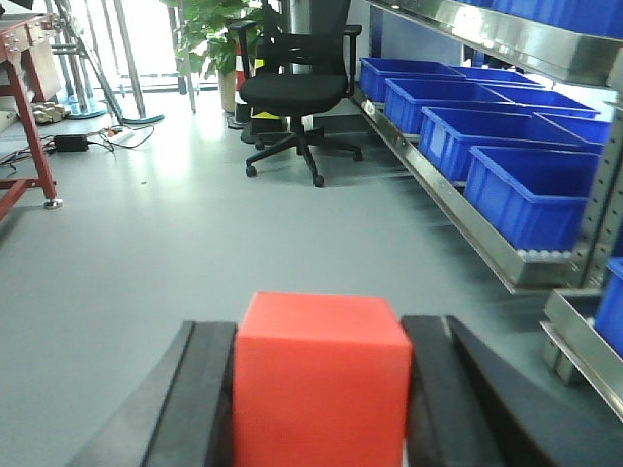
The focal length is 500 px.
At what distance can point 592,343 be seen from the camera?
1089 mm

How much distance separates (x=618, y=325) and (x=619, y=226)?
21.7 cm

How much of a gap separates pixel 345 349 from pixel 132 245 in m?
2.042

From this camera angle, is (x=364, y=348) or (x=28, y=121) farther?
(x=28, y=121)

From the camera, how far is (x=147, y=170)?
8.681ft

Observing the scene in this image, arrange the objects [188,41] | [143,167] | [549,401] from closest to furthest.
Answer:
[549,401] → [143,167] → [188,41]

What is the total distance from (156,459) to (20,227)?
2.403 m

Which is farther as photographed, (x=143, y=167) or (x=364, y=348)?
(x=143, y=167)

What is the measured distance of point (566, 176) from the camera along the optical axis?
1601 millimetres

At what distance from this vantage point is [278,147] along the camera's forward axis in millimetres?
2572

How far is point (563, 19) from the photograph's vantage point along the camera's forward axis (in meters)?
1.089

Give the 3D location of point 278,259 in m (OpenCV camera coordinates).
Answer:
(-0.123, 0.097, 1.890)

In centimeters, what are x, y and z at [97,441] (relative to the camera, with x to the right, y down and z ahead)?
(-3.3, 3.2, 8.0)

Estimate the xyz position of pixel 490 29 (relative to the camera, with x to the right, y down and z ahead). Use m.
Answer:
(0.470, -0.538, 1.308)

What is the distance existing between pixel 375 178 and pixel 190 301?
1.194 m

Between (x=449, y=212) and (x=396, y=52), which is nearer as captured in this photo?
(x=449, y=212)

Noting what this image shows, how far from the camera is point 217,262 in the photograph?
1.885 m

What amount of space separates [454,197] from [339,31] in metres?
1.324

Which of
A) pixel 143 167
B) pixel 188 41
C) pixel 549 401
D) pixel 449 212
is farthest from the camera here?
pixel 188 41

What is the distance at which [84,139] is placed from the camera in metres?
2.892

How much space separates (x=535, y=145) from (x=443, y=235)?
0.527m

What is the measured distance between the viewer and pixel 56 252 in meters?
1.974

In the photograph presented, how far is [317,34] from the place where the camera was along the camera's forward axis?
8.462 feet
